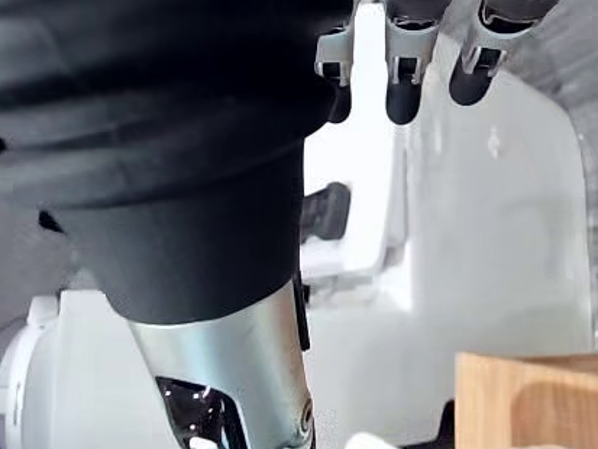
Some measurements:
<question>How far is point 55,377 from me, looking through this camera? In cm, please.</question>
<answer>40.7 cm</answer>
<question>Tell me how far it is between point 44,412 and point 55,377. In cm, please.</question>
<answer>3.6 cm</answer>
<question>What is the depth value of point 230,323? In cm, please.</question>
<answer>6.1 cm</answer>
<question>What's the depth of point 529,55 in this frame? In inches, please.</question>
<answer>33.2 in</answer>
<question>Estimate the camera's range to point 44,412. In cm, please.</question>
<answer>41.2 cm</answer>
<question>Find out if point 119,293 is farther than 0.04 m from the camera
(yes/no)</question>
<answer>Yes</answer>
